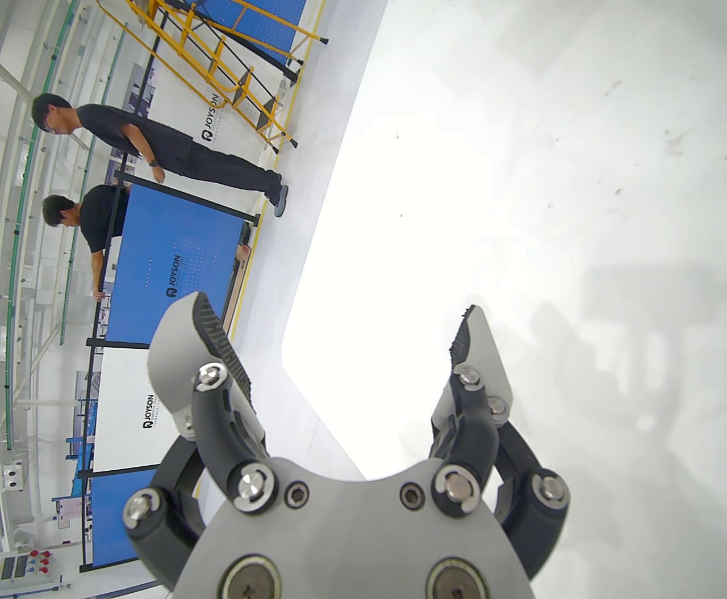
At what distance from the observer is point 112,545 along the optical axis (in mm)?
2413

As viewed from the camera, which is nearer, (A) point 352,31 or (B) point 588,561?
(B) point 588,561

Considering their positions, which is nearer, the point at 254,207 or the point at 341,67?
the point at 341,67

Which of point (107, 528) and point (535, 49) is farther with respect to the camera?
point (107, 528)

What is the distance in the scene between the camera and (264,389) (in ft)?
6.73

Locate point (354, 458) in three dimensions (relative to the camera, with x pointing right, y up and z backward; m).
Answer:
(0.001, -0.179, -0.318)

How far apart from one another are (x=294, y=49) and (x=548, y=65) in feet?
9.93

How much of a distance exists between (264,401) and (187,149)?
6.335 ft

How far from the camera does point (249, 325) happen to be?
2.47m

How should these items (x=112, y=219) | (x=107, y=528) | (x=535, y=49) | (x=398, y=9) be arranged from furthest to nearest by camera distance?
(x=107, y=528) → (x=112, y=219) → (x=398, y=9) → (x=535, y=49)

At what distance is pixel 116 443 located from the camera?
7.786 feet

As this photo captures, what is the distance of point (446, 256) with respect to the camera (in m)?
0.26

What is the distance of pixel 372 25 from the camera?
1.66 m

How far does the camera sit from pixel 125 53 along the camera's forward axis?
2722mm

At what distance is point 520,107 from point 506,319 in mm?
186

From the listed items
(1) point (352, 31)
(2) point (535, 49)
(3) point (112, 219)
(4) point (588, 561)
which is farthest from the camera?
(3) point (112, 219)

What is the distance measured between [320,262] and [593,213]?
33.1 cm

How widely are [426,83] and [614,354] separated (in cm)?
34.3

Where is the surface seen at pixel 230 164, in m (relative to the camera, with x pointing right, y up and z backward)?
(-0.960, 1.115, -2.082)

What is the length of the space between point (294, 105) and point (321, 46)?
51.6cm

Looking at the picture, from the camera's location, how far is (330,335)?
1.262 ft

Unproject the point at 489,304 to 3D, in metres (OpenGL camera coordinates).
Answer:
(0.114, 0.002, -0.226)

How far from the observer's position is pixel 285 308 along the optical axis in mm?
1965
